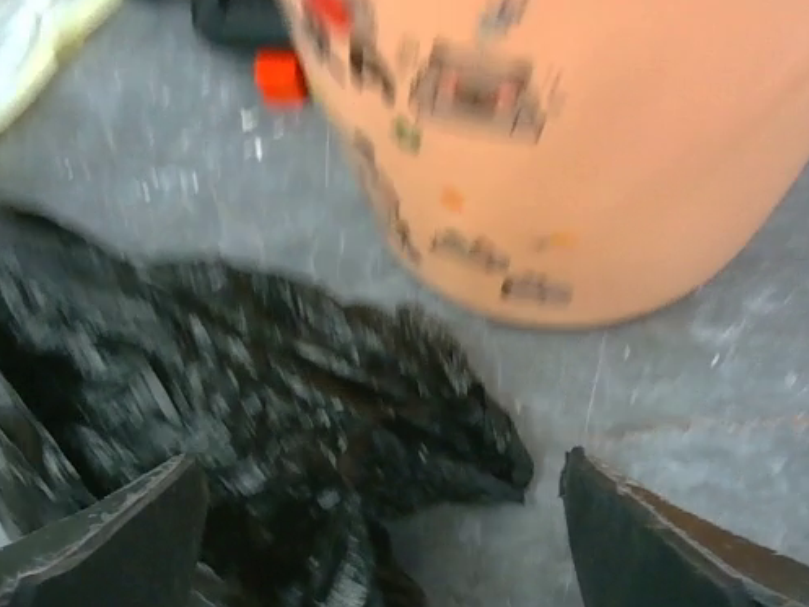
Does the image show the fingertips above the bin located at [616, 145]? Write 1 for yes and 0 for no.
0

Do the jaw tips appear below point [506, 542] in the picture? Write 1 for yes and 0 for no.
0

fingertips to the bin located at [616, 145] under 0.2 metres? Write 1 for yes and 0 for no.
1

